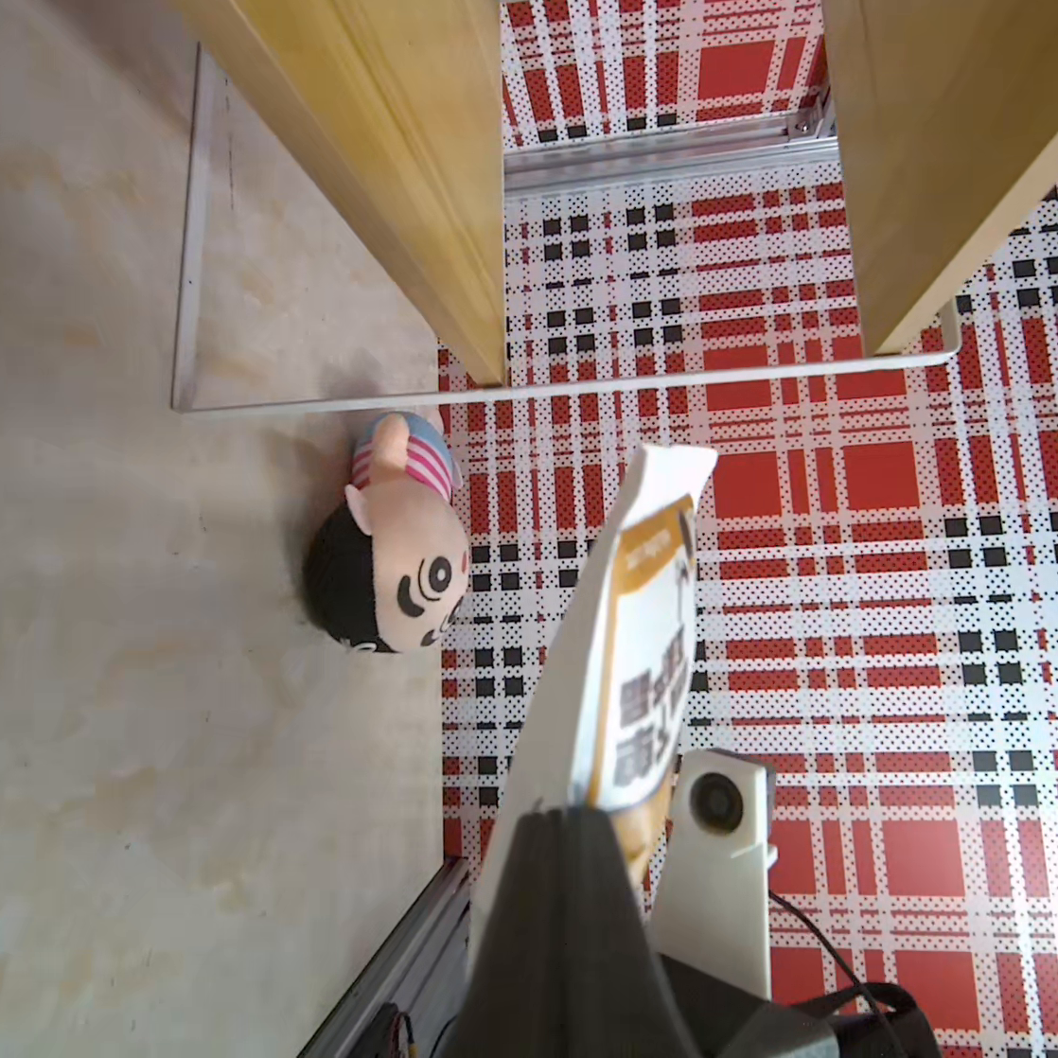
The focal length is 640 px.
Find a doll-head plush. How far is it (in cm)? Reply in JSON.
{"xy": [388, 551], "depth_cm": 38.9}
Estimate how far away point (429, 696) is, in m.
0.619
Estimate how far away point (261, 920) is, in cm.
35.5
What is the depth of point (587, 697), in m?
0.093
